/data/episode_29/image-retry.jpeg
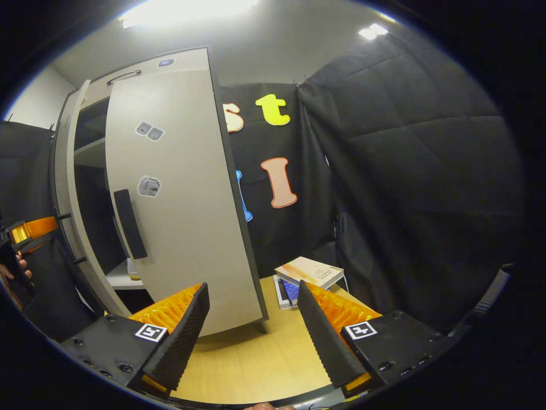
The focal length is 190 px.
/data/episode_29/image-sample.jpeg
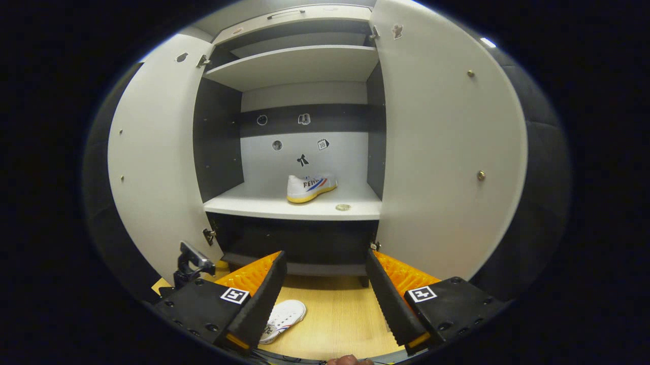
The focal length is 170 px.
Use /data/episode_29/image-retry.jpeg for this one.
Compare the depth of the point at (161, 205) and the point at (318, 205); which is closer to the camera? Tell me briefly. The point at (161, 205) sits closer.
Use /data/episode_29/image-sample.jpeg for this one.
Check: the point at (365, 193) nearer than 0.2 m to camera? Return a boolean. False
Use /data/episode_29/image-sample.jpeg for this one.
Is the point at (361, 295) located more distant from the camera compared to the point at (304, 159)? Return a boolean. False
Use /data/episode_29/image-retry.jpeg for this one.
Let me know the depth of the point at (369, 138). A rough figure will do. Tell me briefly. About 0.68 m.
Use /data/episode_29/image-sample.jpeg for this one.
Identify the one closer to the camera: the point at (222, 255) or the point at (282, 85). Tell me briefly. That would be the point at (222, 255).
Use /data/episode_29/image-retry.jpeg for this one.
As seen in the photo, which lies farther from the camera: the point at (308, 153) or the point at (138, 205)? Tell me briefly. The point at (308, 153) is deeper.
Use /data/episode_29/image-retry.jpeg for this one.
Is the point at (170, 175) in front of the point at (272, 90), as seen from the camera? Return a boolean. True
